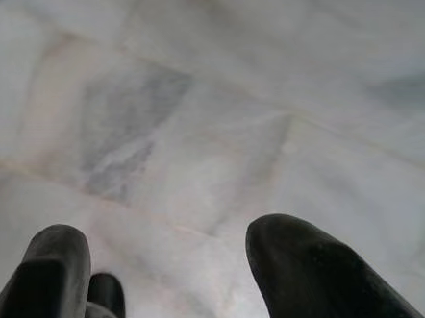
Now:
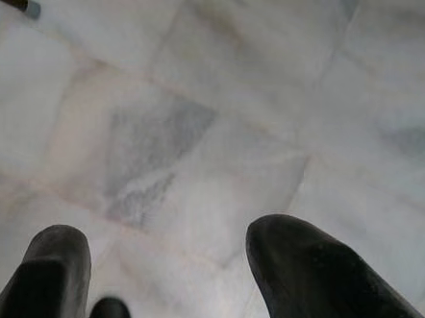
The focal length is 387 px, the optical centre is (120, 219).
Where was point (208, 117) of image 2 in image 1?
[183, 83]
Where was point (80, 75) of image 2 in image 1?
[50, 50]
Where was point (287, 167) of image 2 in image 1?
[268, 128]
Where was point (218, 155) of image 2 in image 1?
[197, 120]
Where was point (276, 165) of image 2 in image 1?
[257, 127]
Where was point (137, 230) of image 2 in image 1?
[118, 203]
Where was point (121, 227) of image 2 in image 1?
[102, 201]
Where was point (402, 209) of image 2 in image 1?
[392, 163]
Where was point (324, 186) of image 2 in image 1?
[309, 145]
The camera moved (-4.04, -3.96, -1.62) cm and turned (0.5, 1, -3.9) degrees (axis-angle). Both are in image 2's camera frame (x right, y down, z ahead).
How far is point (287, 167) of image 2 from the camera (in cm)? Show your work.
Same point in image 1: (268, 128)
Lens distortion: small
Corrected for the turn = (268, 128) rotated by (-0.5, -1, 3.9) degrees = (266, 142)
Parallax in y = 142 - 167 = -25 px
Pixels from centre = 142 - 219 = -77 px
Depth = (focal length * move down - pixels from centre * move ahead) / parallax = (387 * (-3.96) - (-77) * (-1.62)) / (-25) = (-1532.52 - 124.74) / (-25) = -1657.26 / (-25) = 66.3 cm
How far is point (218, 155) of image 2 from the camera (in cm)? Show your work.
Same point in image 1: (197, 120)
Lens distortion: small
Corrected for the turn = (197, 120) rotated by (-0.5, -1, 3.9) degrees = (196, 129)
Parallax in y = 129 - 155 = -26 px
Pixels from centre = 129 - 219 = -90 px
Depth = (focal length * move down - pixels from centre * move ahead) / parallax = (387 * (-3.96) - (-90) * (-1.62)) / (-26) = (-1532.52 - 145.8) / (-26) = -1678.32 / (-26) = 64.6 cm
